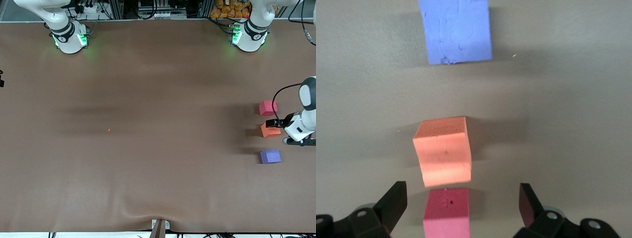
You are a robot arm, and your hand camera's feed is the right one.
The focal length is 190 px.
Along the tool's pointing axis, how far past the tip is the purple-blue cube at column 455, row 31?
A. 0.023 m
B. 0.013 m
A
